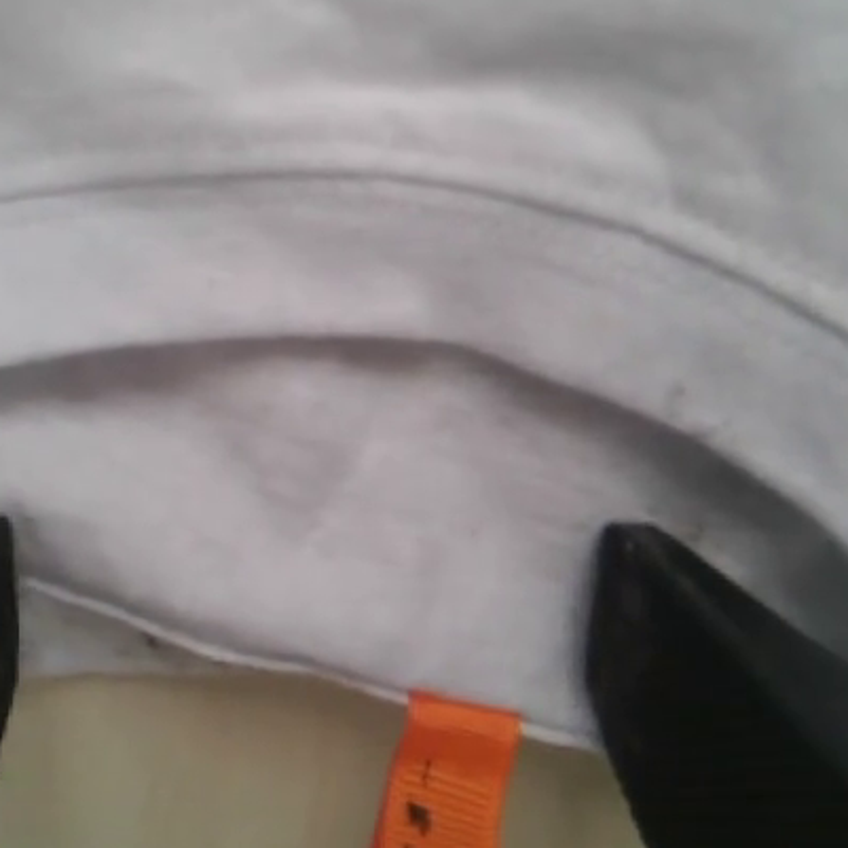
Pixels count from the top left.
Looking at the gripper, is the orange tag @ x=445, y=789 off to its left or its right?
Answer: right
